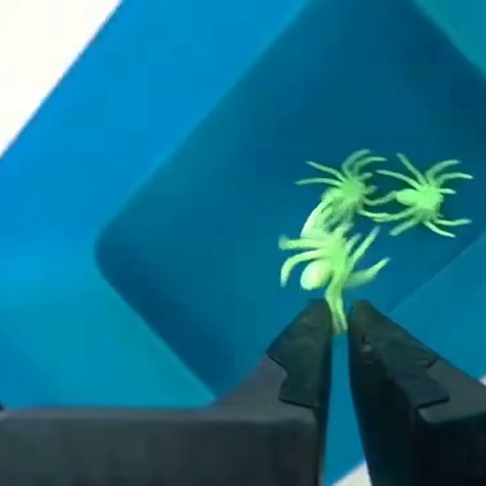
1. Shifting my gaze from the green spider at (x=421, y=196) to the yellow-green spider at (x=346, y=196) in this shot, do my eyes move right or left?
left
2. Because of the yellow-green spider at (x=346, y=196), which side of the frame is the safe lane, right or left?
left
